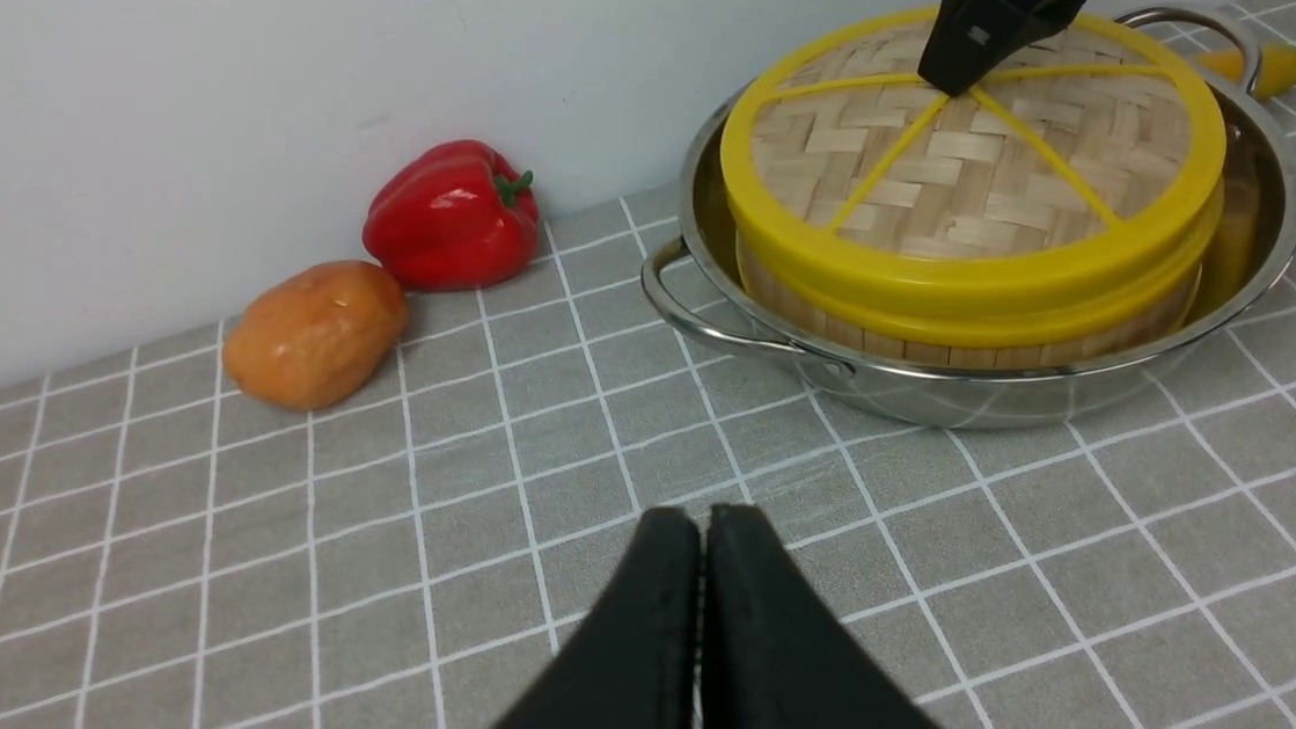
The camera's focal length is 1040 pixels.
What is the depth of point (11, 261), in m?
0.539
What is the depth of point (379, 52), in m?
0.529
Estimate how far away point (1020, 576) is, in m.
0.403
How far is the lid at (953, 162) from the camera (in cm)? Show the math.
True span ≈ 20.6 cm
Opposite edges: (721, 152), (1219, 174)
Apparent span = √((1219 − 721)² + (174 − 152)²) = 498 px
Depth = focal length × true span / apparent span = 1040 × 20.6 / 498 = 43.0 cm
